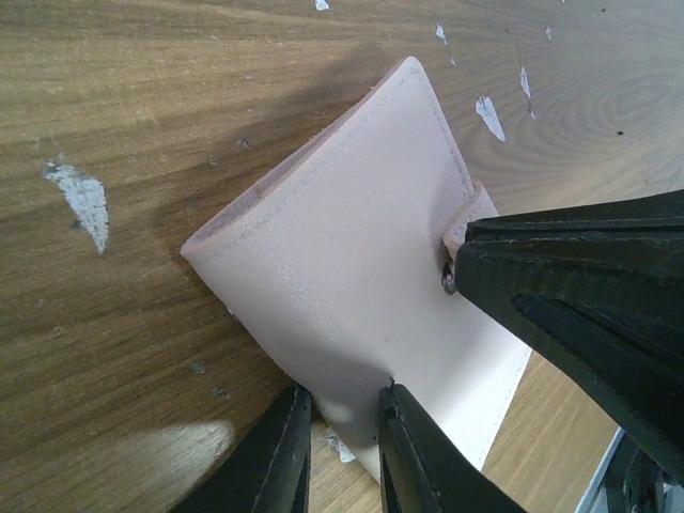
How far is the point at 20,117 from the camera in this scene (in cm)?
6.3

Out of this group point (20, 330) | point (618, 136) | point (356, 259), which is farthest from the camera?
point (618, 136)

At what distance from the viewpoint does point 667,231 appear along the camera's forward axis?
7.4 centimetres

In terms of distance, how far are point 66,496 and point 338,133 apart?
0.08m

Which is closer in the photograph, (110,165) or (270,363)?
(110,165)

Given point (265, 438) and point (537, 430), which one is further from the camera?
point (537, 430)

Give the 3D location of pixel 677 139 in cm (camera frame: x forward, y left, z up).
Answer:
(36.4, -29.5, 10.7)

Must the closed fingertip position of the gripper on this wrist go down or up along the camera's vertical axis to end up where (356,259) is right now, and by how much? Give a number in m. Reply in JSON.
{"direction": "up", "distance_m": 0.035}

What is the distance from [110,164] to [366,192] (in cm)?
4.9

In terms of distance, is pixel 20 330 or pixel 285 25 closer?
pixel 20 330

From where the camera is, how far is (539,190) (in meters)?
0.18

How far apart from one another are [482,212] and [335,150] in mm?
56

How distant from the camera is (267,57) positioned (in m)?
0.09

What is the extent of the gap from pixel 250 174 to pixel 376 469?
0.256 feet

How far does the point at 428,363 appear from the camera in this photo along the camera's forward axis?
0.351ft

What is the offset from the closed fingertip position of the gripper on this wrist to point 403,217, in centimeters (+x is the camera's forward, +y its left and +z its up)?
(0.5, -1.4, 4.5)

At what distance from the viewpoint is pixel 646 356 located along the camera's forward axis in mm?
93

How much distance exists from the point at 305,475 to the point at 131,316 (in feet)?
0.17

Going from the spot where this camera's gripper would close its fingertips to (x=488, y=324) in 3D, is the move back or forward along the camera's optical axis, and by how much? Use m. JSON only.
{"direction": "forward", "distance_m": 0.034}

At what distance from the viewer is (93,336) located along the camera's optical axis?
70 mm

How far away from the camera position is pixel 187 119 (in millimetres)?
80

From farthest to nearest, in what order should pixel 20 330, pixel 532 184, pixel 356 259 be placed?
pixel 532 184 > pixel 356 259 > pixel 20 330

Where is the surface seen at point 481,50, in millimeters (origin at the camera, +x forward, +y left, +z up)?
(149, -50, 75)

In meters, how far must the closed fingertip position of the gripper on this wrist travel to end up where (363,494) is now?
0.04

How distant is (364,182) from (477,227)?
0.093 feet

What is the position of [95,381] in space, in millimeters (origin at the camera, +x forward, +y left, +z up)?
(70, 42, -20)

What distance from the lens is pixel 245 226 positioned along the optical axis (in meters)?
0.07
